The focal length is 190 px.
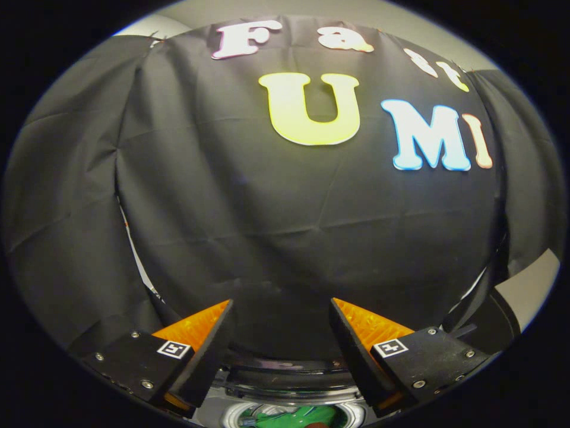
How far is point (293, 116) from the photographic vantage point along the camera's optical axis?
515 mm

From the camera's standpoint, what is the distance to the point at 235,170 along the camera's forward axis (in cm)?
52.2

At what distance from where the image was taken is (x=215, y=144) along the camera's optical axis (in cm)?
49.5

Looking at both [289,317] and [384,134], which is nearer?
[384,134]

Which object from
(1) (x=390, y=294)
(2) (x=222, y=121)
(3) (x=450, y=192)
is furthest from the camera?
(1) (x=390, y=294)

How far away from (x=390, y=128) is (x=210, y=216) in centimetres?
65.9

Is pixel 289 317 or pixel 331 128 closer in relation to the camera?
pixel 331 128

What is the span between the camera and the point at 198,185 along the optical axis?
504mm

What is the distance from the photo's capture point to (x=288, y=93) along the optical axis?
49.5 cm

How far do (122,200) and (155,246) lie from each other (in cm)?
19.3

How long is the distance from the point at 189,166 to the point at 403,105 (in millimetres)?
744

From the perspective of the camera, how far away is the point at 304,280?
2.008 ft

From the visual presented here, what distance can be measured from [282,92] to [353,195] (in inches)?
17.07

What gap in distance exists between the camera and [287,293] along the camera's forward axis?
0.614 m

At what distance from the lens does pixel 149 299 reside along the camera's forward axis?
1.500 feet

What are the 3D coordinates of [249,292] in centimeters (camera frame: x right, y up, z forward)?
(-12.0, -29.6, 59.1)

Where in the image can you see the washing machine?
(290,383)

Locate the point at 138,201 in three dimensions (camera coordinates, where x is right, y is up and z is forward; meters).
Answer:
(-0.428, 0.046, 0.449)
